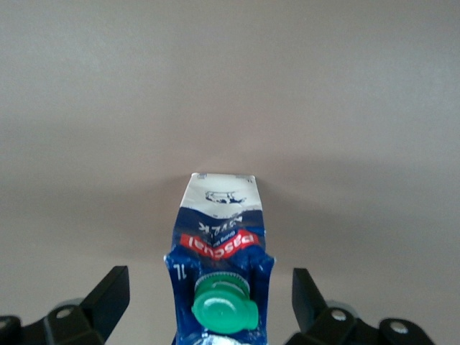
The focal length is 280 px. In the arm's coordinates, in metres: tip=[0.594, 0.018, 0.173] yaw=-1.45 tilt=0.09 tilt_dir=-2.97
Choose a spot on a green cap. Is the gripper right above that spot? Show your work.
Green cap: at (224, 309)
Where the gripper would land: (213, 274)
Offset right in the image: about 0.007 m
Offset up in the image: about -0.007 m
Image right, in the arm's axes = (cos(yaw), sin(yaw)) = (cos(-1.45), sin(-1.45)) = (0.121, -0.993)
Image up, in the arm's axes = (-sin(yaw), cos(yaw)) = (0.993, 0.121)
Move = offset right * image right + offset up * image up = 0.007 * (0.121, -0.993) + (-0.007) * (0.993, 0.121) = (-0.006, -0.008) m
New position = tip + move = (0.594, 0.018) + (-0.006, -0.008) = (0.588, 0.010) m
Distance to move = sqrt((-0.006)^2 + (-0.008)^2) = 0.010 m
Lined up (within 0.02 m)? 0.010 < 0.02, so yes
